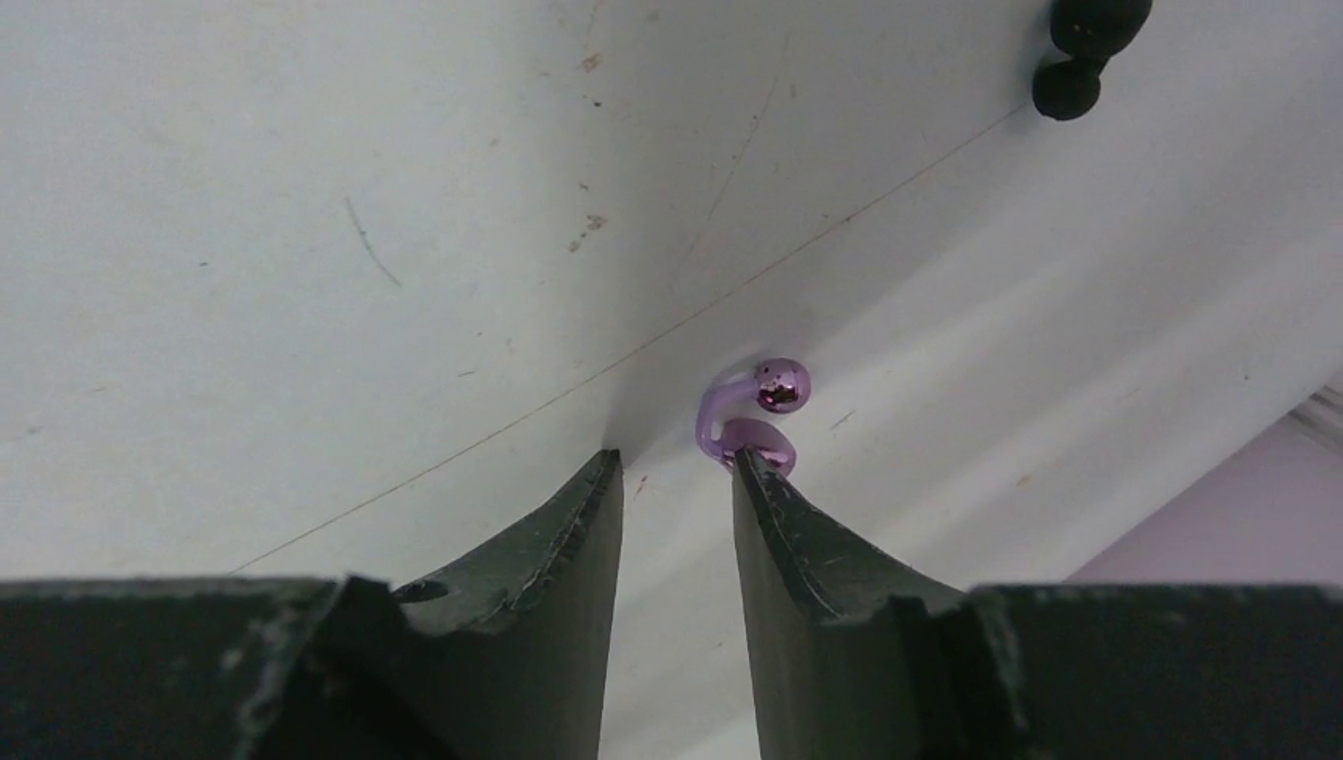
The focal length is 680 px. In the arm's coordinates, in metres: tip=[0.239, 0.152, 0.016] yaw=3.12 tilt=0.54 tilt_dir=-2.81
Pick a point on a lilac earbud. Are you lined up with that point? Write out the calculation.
Lilac earbud: at (776, 387)
Spot straight below the gripper: (657, 438)
Gap right in the picture ≈ 0.029 m
Gap up in the picture ≈ 0.008 m
Picture right, in the arm's axes = (cos(yaw), sin(yaw)) = (cos(3.12), sin(3.12)) = (-1.000, 0.022)
Picture up, in the arm's axes = (-sin(yaw), cos(yaw)) = (-0.022, -1.000)
Move = gap right × picture right + gap up × picture up = 0.029 × (-1.000, 0.022) + 0.008 × (-0.022, -1.000) = (-0.029, -0.007) m
Goal = tip + move = (0.239, 0.152) + (-0.029, -0.007) = (0.210, 0.145) m
Distance to move = √((-0.029)² + (-0.007)²) = 0.030 m
Lined up (within 0.02 m)? 0.030 ≥ 0.02, so no
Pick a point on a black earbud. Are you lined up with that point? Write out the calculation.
Black earbud: at (1084, 30)
Spot straight below the gripper: (657, 438)
Gap right in the picture ≈ 0.085 m
Gap up in the picture ≈ 0.078 m
Picture right, in the arm's axes = (cos(yaw), sin(yaw)) = (cos(3.12), sin(3.12)) = (-1.000, 0.022)
Picture up, in the arm's axes = (-sin(yaw), cos(yaw)) = (-0.022, -1.000)
Move = gap right × picture right + gap up × picture up = 0.085 × (-1.000, 0.022) + 0.078 × (-0.022, -1.000) = (-0.087, -0.076) m
Goal = tip + move = (0.239, 0.152) + (-0.087, -0.076) = (0.152, 0.076) m
Distance to move = √((-0.087)² + (-0.076)²) = 0.116 m
Lined up (within 0.02 m)? 0.116 ≥ 0.02, so no
